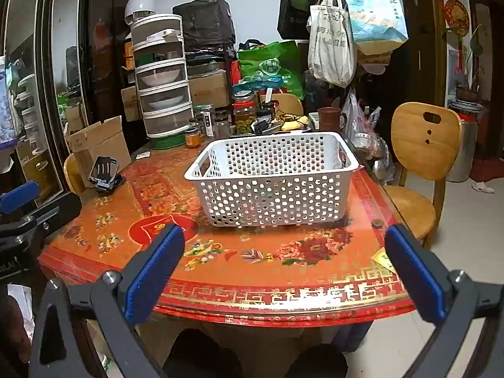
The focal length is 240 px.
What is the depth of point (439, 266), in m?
0.07
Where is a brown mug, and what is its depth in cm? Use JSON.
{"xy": [331, 116], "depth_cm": 86.6}
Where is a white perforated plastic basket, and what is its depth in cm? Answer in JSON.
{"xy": [275, 179], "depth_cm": 39.0}
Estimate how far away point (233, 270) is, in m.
0.36
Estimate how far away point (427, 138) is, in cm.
100.6
